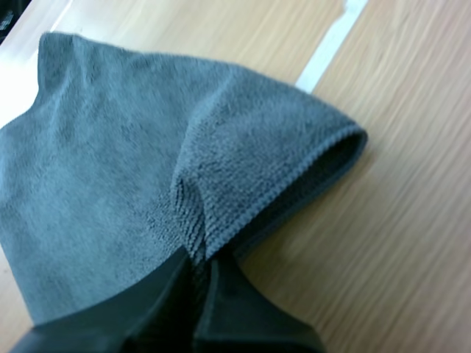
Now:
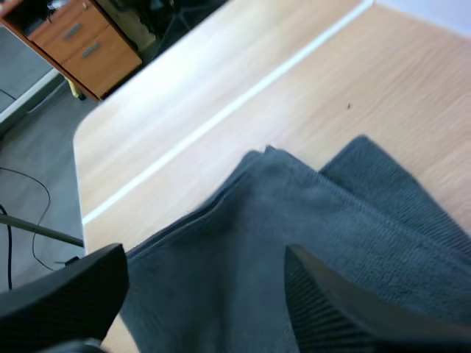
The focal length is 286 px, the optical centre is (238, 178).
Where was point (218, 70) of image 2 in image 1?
[16, 63]
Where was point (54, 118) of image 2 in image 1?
out of view
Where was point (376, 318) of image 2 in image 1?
on the gripper
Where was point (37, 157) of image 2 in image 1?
out of view
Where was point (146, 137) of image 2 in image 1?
out of view
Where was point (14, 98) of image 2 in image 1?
out of view
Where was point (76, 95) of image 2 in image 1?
out of view
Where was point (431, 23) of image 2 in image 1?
out of view
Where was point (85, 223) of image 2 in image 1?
out of view
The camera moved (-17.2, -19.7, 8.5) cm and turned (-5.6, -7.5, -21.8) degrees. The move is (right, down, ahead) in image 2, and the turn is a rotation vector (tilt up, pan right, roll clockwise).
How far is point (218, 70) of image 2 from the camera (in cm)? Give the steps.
Match in image 1: (16, 63)
Lens distortion: small
Corrected for the turn = (16, 63) rotated by (5.6, 7.5, 21.8) degrees = (120, -27)
Parallax in x = 120 - 218 = -98 px
Pixels from centre = 120 - 238 = -118 px
Depth = (focal length * move right - pixels from centre * move ahead) / parallax = (286 * (-17.2) - (-118) * 8.5) / (-98) = (-4919.2 - (-1003)) / (-98) = -3916.2 / (-98) = 40.0 cm
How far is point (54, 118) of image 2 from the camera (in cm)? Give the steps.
Match in image 1: out of view, so can't triangulate
Estimated depth ~ 200.2 cm
